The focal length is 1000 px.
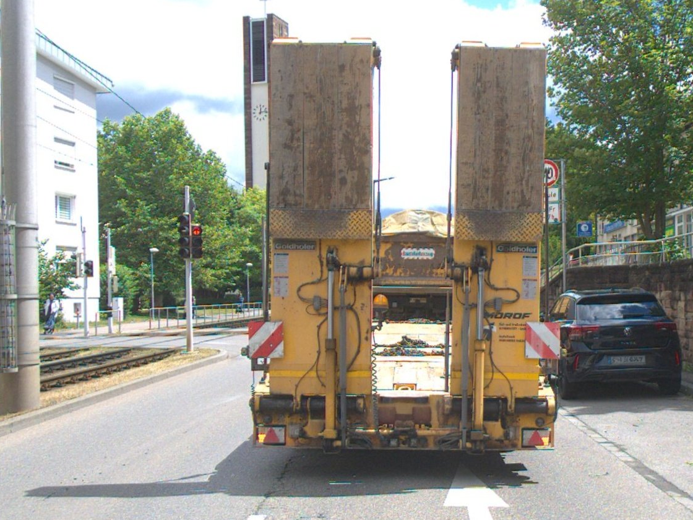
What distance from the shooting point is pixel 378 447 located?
8.21 m

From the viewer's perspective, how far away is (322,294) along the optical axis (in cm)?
826

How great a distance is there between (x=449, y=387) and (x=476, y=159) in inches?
73.7

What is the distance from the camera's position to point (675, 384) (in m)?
14.4

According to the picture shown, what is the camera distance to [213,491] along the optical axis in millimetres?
7830

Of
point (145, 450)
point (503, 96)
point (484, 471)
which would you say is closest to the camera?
point (503, 96)

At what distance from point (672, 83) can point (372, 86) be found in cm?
1936

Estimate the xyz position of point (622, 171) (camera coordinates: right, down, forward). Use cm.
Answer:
(718, -219, 2556)

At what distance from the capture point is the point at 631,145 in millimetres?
25503

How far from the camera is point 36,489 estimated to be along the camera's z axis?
8.04m

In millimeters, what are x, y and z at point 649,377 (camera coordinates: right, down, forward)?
(4370, 1616, 14097)

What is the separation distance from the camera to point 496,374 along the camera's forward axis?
26.7 ft

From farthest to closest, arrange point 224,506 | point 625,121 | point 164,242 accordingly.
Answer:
point 164,242 > point 625,121 > point 224,506

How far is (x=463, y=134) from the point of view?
26.6 feet

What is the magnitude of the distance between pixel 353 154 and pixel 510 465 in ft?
9.87

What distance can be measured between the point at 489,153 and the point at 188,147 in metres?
59.9

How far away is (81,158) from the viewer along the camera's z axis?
178 ft

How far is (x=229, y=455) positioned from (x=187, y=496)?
195 cm

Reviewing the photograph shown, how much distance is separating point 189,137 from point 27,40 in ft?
177

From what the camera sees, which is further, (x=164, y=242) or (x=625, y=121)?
(x=164, y=242)

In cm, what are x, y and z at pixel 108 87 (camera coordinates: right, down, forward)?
(-1296, -899, 5637)

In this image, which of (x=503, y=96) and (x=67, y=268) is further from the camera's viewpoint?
(x=67, y=268)
